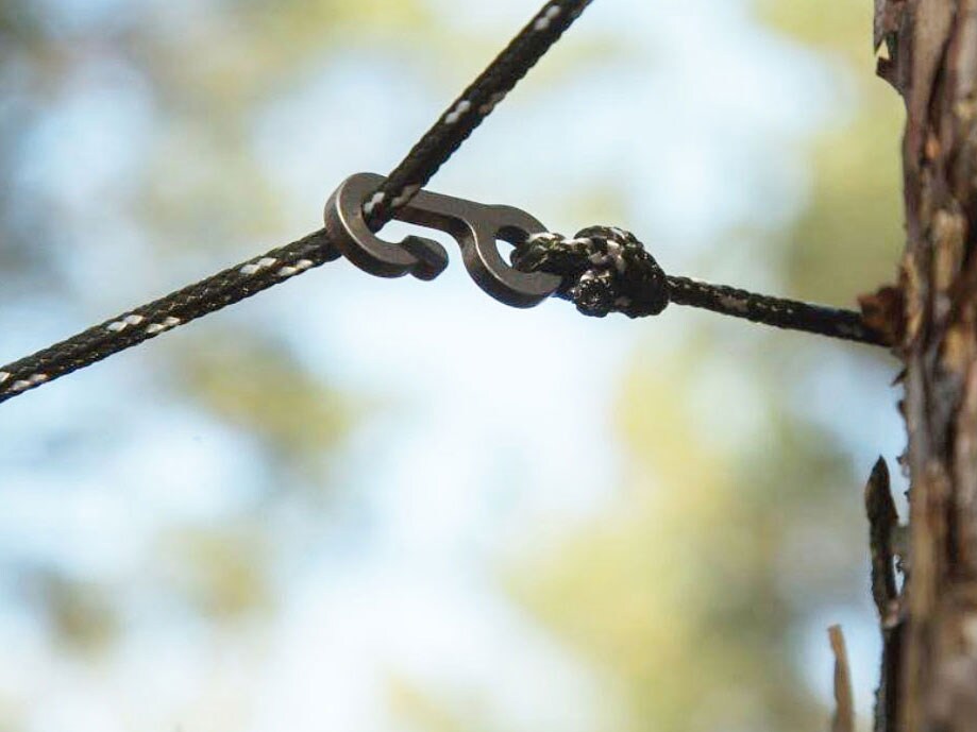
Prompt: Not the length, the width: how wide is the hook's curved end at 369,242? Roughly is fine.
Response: 11 mm

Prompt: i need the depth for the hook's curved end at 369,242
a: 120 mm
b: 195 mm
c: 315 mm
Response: c

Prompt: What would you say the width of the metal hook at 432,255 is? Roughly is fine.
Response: 10 mm

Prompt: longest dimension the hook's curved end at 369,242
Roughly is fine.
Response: 16 mm

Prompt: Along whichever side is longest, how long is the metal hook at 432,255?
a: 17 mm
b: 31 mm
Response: b

